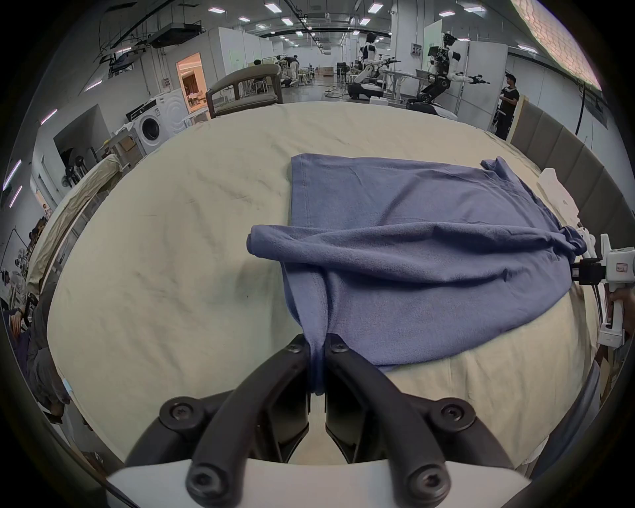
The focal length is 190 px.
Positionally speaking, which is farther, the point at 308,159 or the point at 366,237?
the point at 308,159

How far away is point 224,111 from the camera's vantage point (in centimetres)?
105.6

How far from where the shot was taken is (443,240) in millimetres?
173

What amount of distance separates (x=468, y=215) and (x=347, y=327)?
22.1cm

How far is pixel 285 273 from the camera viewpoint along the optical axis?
14.9 cm

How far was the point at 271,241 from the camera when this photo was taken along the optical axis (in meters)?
0.146

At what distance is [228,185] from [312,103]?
0.679 m

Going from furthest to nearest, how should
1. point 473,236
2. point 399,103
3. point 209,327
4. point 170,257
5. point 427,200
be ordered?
point 399,103 → point 427,200 → point 170,257 → point 473,236 → point 209,327

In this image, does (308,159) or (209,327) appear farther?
(308,159)

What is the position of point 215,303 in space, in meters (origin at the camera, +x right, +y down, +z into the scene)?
(-0.099, 0.047, 0.160)

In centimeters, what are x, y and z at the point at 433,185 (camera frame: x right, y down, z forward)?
(18.5, -11.1, 25.2)

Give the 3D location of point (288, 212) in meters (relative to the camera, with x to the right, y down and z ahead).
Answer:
(-0.036, -0.051, 0.223)

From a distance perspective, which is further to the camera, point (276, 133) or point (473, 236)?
point (276, 133)

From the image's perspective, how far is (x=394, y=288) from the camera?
0.500 feet

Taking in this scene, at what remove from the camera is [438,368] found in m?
0.119

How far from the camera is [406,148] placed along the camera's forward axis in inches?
13.35

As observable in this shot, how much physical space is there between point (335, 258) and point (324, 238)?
26 mm

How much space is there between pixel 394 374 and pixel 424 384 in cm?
3.0

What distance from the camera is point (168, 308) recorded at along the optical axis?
0.155m

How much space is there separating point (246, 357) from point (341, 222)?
0.543 ft

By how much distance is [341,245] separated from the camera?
16.6 centimetres

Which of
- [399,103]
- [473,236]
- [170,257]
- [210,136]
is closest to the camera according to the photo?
[473,236]

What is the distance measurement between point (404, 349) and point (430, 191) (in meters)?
0.229
